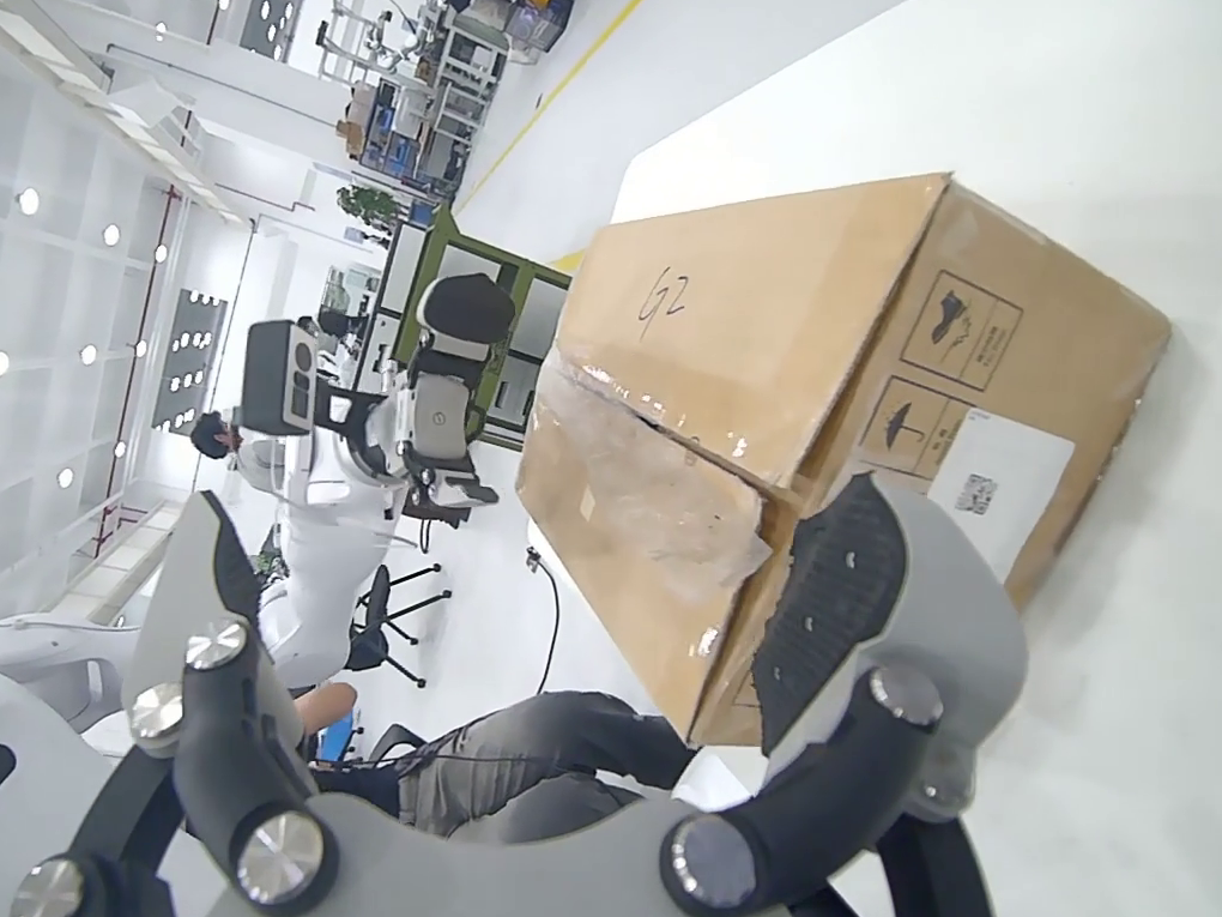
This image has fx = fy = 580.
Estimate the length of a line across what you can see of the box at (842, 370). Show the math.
True size ≈ 24.3 cm
Edge pixels: (644, 681), (961, 185)
Size in the image = √((961 − 644)² + (681 − 185)²) = 589 px
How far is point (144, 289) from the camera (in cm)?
614.3
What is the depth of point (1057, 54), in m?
0.30
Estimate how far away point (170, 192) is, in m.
6.32
